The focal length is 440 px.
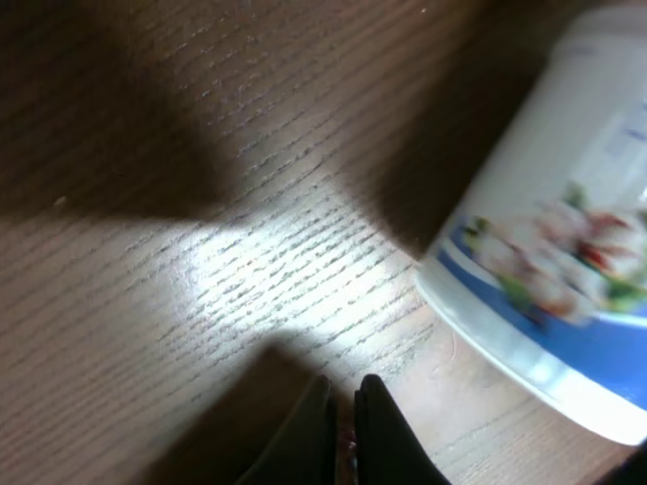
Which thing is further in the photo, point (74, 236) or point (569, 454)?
point (569, 454)

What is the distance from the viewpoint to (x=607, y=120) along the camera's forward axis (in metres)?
0.091

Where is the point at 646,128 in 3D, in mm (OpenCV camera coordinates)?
(67, -24, 86)

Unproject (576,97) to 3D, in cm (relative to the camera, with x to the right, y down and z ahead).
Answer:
(5.9, -3.4, 9.8)

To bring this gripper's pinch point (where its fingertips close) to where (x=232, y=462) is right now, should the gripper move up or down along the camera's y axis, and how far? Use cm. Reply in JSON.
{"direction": "down", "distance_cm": 4.8}

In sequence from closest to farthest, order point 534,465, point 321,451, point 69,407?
point 321,451, point 69,407, point 534,465

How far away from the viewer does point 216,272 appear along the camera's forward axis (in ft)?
0.427

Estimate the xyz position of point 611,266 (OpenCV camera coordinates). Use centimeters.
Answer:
(6.0, 0.5, 8.7)

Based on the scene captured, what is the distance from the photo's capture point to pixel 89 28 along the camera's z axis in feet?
0.321

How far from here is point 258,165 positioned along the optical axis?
0.122 metres

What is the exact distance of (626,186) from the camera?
0.286 feet

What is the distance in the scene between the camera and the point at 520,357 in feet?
0.312

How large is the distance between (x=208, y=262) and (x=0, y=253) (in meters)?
0.049

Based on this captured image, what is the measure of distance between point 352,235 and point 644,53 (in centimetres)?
8.6

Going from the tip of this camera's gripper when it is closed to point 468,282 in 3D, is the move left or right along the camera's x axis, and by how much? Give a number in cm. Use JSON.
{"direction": "right", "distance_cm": 3.2}

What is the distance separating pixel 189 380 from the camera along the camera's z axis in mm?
142

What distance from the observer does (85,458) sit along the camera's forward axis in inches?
5.59

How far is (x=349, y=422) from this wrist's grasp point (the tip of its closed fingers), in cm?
8.8

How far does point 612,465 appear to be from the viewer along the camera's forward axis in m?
0.266

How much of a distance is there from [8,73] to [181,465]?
0.130 m

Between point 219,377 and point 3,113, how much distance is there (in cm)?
9.4

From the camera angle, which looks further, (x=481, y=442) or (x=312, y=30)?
(x=481, y=442)

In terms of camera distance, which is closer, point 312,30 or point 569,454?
point 312,30

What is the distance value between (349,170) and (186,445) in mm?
109

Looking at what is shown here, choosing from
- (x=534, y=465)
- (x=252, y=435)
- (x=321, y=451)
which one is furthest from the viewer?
(x=534, y=465)

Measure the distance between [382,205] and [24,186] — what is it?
9.5cm

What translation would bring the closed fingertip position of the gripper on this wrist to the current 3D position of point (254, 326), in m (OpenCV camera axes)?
(-0.026, -0.007, 0.047)
